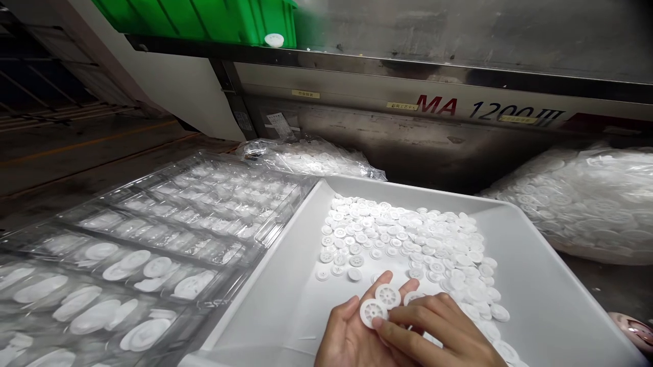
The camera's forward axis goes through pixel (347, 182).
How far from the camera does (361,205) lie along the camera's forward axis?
0.433 meters

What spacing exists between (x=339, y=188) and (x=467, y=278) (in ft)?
1.191

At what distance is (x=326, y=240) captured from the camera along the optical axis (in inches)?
13.94

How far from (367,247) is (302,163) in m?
0.301

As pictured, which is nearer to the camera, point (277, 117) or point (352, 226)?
point (352, 226)

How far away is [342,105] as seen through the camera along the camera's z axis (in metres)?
0.426

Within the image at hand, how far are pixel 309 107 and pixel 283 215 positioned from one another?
0.381m

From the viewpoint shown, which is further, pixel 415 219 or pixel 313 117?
pixel 313 117

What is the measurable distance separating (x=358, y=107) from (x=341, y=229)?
1.328 ft

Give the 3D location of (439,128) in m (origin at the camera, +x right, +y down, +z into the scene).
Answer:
(0.242, -0.190, 0.433)

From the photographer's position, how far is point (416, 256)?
0.345 metres

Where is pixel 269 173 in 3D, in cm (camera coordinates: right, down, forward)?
(-19.0, -3.2, 39.9)

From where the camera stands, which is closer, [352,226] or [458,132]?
[352,226]

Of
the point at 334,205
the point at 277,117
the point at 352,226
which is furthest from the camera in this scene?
the point at 277,117

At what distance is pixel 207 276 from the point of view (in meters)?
0.211

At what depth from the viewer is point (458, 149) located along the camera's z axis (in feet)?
1.533

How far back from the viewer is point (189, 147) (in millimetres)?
1941

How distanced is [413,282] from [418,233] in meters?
0.206

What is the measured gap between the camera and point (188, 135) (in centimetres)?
202.0

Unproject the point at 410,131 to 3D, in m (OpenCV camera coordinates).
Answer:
(0.174, -0.189, 0.451)

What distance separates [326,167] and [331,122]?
0.188m

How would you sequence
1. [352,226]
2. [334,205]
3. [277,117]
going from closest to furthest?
[352,226] → [334,205] → [277,117]

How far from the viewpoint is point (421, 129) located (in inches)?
17.47
